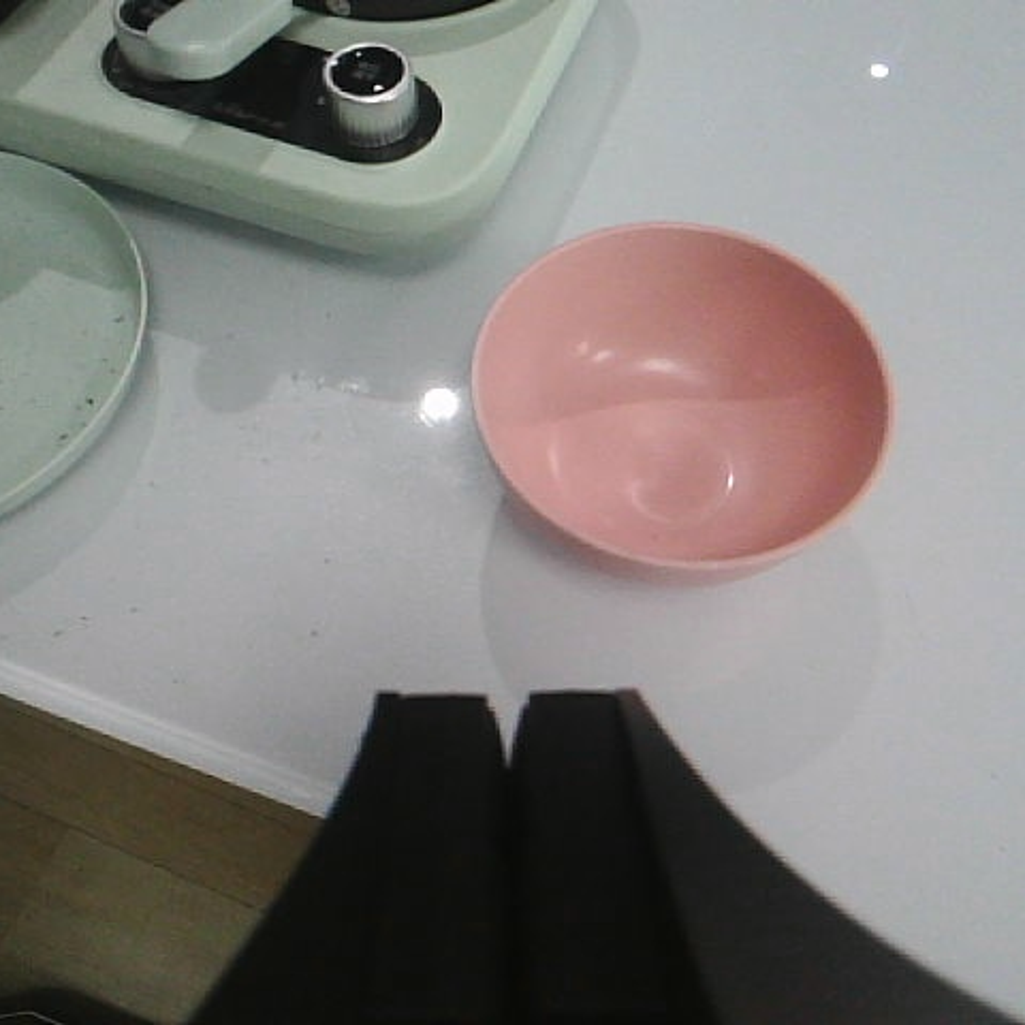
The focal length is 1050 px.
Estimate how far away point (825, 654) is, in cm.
35.1
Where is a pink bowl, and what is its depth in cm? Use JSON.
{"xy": [682, 400], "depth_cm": 38.6}
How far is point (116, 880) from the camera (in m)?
1.044
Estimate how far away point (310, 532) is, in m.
0.373
